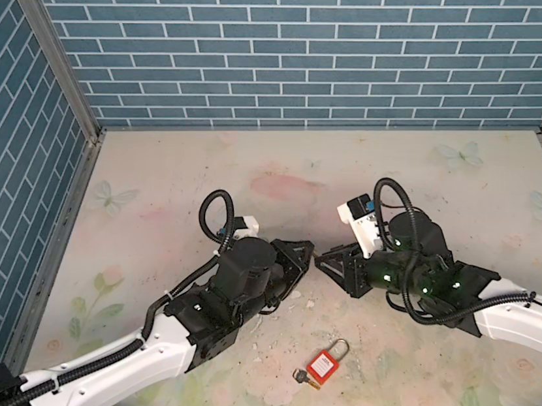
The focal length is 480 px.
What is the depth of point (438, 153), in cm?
120.3
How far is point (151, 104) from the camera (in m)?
1.216
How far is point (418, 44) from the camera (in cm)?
107.2
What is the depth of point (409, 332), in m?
0.907
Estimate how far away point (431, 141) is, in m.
1.234
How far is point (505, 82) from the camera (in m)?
1.166
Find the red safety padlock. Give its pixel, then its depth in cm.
(321, 369), 83.8 cm
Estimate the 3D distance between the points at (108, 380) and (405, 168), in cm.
84.1
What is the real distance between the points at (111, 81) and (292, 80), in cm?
43.5
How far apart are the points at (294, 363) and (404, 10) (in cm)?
73.7
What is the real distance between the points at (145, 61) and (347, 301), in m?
0.701
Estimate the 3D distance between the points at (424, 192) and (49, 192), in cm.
85.1
